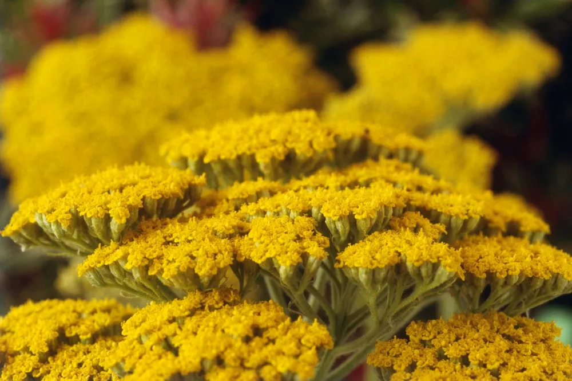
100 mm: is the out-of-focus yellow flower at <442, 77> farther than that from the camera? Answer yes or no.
yes
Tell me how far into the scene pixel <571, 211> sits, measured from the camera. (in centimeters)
24.4 cm, roughly.
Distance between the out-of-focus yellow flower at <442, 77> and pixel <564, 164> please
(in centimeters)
Around 6.7 cm.
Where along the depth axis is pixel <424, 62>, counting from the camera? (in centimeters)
Estimated at 20.9 cm.
